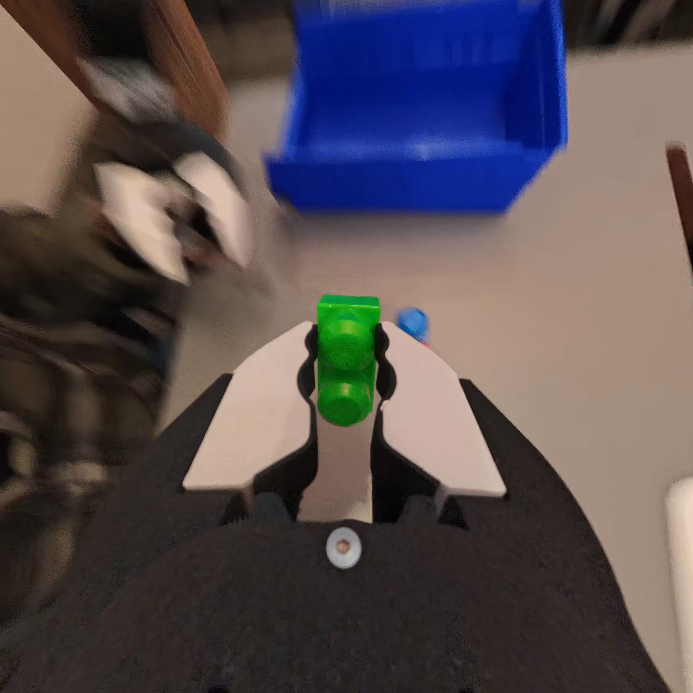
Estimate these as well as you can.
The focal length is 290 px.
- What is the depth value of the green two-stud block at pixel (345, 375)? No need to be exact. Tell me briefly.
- It's about 14 centimeters away.
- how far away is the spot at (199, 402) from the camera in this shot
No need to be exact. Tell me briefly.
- Approximately 8 centimeters.
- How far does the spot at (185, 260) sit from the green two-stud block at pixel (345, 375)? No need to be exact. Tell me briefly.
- About 23 centimeters.
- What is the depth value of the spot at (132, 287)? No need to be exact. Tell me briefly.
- 35 centimeters.
